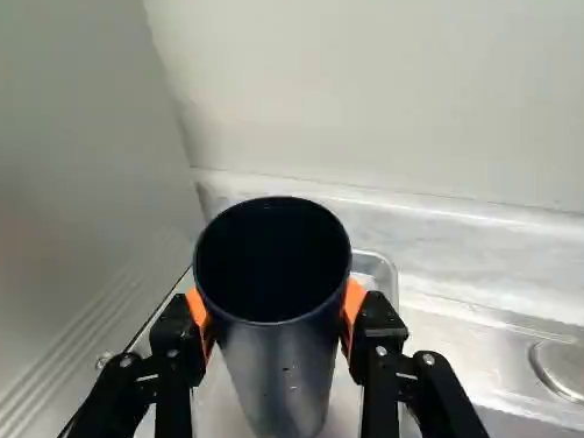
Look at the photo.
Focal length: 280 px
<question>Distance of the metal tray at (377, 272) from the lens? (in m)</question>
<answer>It's roughly 0.33 metres from the lens.</answer>
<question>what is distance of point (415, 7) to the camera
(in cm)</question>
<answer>I'd say 22 centimetres.</answer>
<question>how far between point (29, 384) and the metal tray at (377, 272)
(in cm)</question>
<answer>roughly 32 centimetres</answer>
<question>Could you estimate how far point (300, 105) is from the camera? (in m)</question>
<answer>It's 0.29 metres away.</answer>
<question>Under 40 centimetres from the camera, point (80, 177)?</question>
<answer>Yes</answer>
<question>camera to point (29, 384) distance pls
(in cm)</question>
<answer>Depth: 17 centimetres.</answer>
